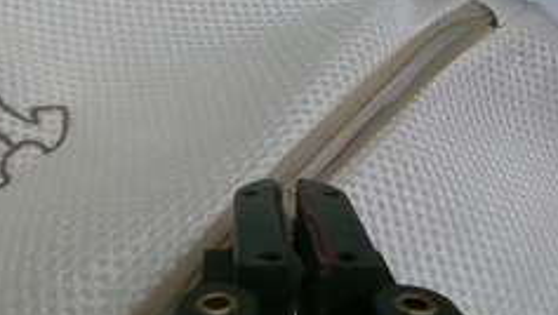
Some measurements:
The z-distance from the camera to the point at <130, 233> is 12.3 cm.
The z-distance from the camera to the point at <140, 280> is 11.1 cm.
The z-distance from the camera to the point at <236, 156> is 14.7 cm.
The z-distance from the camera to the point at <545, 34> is 21.6 cm.
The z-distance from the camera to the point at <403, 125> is 17.5 cm.
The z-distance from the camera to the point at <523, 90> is 20.6 cm.
